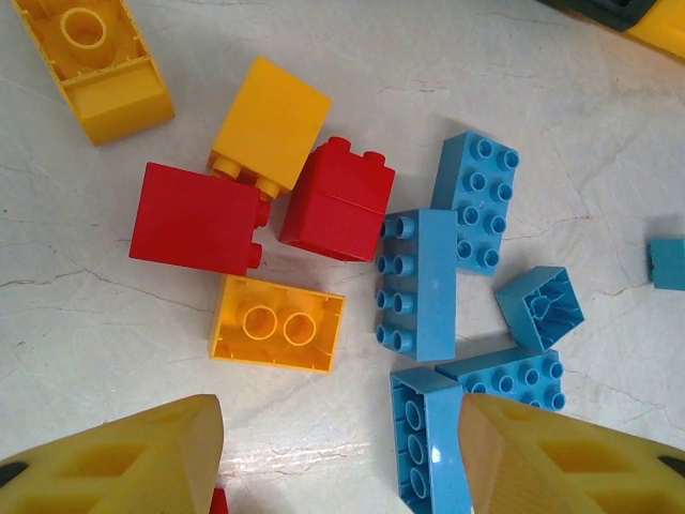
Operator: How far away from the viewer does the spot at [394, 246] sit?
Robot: 18.9 centimeters or so.
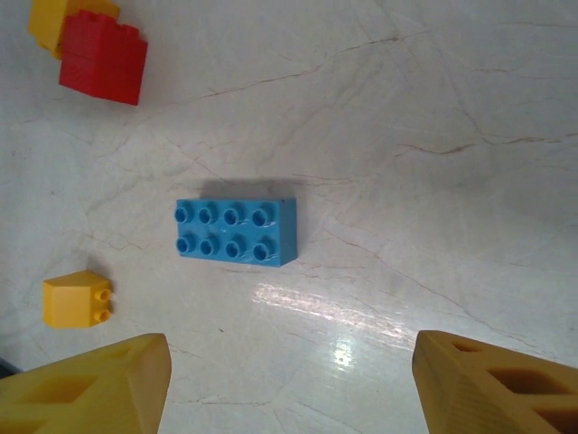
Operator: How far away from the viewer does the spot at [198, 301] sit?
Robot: 21.9 centimeters or so.
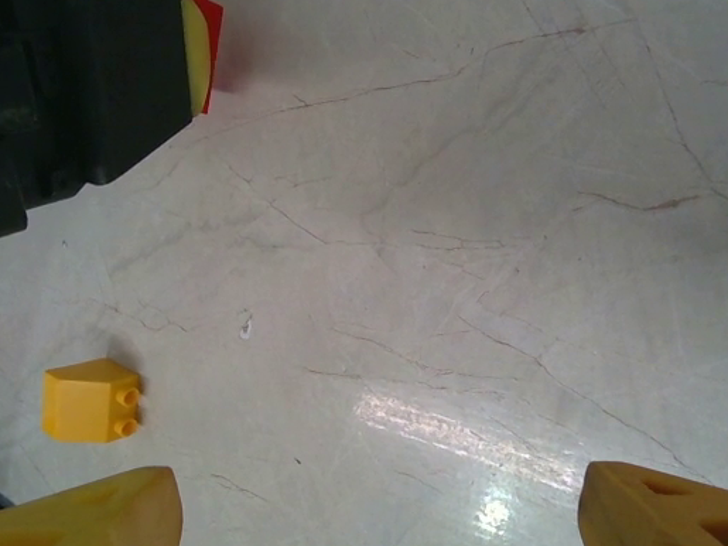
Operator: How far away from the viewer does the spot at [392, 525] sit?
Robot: 19.8 centimeters or so.
